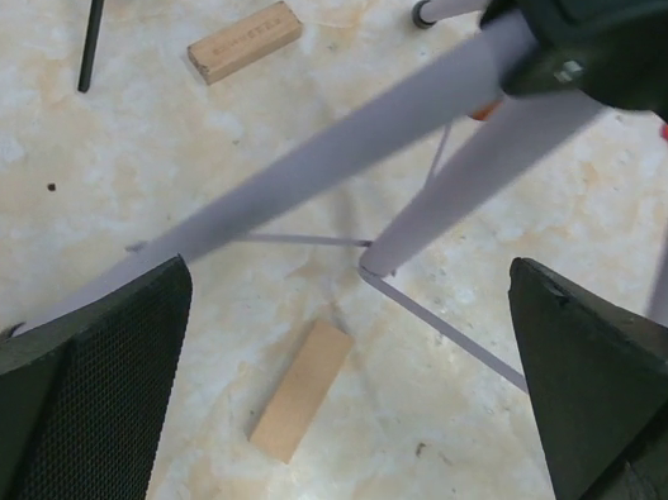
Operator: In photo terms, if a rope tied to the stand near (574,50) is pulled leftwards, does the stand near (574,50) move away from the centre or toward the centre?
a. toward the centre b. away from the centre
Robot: a. toward the centre
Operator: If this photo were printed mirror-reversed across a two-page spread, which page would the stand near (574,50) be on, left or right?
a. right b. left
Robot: b. left
